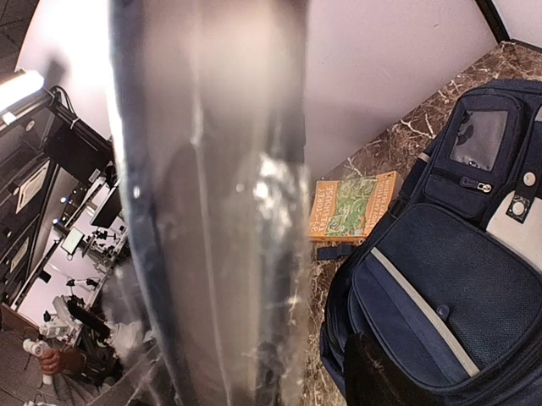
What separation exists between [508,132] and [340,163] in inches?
20.44

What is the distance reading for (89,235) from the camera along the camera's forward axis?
3282 mm

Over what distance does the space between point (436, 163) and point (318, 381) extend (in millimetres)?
358

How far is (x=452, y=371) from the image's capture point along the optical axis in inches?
7.27

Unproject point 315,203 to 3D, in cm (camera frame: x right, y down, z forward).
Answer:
(11.3, 0.0, 62.1)

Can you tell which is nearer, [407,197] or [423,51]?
[407,197]

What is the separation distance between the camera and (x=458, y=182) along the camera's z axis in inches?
12.34

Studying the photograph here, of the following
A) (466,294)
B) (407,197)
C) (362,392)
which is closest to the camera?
(362,392)

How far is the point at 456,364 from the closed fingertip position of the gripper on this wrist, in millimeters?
211

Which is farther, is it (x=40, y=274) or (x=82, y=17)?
(x=40, y=274)

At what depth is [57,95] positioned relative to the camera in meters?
0.674

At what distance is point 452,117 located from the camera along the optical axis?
348mm

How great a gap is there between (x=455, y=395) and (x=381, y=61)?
25.82 inches

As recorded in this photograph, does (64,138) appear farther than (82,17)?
Yes

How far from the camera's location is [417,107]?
1.915ft

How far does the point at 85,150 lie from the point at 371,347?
0.989m

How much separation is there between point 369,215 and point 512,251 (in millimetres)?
278

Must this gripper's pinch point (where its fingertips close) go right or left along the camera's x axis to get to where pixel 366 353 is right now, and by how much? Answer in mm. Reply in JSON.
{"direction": "right", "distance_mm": 32}

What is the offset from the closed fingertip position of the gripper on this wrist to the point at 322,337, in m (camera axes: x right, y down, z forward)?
(0.077, 0.124, 0.254)

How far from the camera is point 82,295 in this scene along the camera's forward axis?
3088 millimetres

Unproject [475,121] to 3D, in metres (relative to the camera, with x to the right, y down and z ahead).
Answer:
(0.285, -0.110, 0.306)

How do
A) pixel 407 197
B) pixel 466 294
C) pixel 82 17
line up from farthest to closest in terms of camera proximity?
pixel 82 17
pixel 407 197
pixel 466 294

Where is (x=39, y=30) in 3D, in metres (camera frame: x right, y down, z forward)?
(-0.638, -0.492, 0.552)

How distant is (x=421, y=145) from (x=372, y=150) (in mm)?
140

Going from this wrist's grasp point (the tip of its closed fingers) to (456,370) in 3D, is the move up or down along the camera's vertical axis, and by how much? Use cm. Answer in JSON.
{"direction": "down", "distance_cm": 9.3}

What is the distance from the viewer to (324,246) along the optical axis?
0.553 m

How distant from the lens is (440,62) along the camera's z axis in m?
0.561
